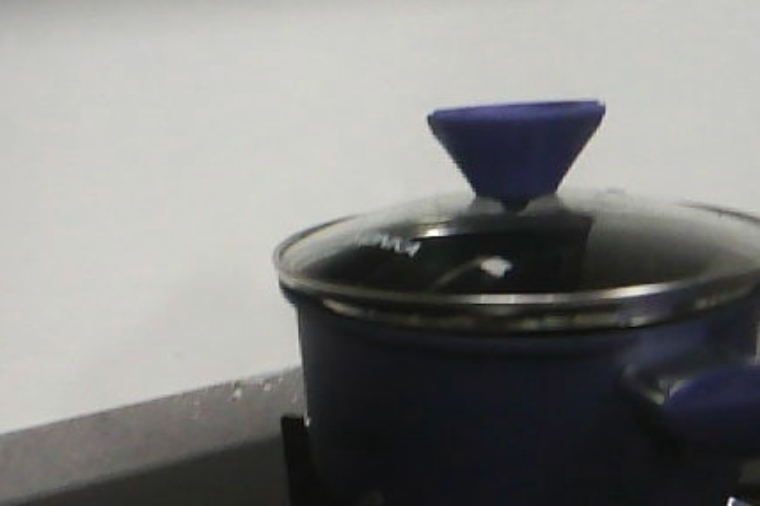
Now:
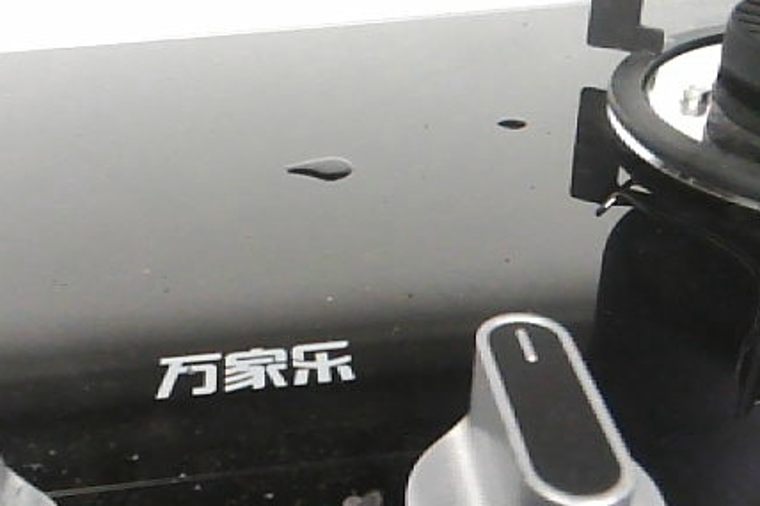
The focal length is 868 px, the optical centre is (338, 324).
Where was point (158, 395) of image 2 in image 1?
out of view
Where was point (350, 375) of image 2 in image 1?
out of view
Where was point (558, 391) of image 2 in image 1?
out of view
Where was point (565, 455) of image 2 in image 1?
out of view
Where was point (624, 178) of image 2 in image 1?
out of view
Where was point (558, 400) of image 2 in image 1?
out of view
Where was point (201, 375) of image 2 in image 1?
out of view
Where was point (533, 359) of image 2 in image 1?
out of view
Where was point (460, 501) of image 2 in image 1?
out of view
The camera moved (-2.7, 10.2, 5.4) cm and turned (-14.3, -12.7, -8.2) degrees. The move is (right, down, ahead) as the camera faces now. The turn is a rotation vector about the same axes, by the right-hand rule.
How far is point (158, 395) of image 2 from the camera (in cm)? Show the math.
Same point in image 1: out of view, so can't triangulate
Depth by eye ~ 20.1 cm
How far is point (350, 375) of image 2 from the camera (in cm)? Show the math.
Same point in image 1: out of view, so can't triangulate
Depth by eye ~ 20.4 cm
